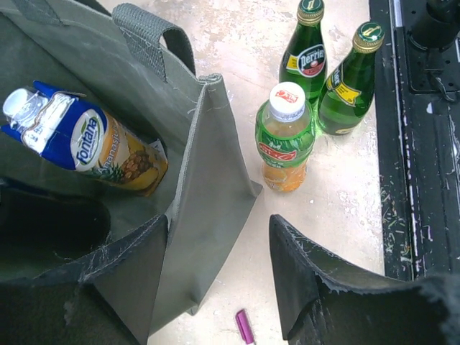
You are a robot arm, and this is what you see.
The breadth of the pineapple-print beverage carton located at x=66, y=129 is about 7 centimeters.
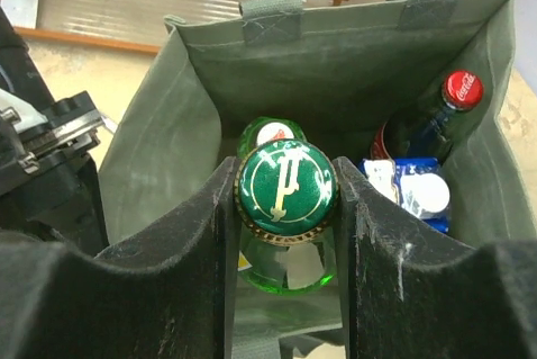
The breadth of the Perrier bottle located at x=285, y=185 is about 2 centimeters.
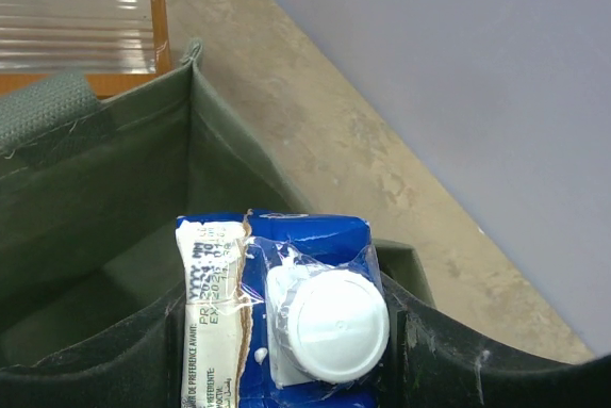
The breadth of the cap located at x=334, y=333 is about 3 centimeters.
